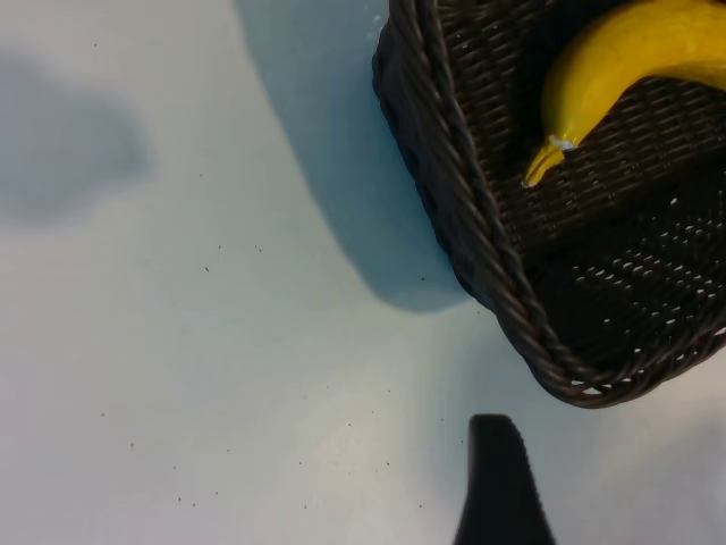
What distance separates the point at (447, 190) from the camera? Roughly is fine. 20 cm.
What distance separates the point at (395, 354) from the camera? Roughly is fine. 27 cm.
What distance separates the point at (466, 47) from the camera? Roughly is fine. 27 cm.
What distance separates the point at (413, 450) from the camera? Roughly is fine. 28 cm.
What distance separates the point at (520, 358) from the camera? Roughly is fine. 30 cm.
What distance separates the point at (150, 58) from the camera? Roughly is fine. 23 cm.
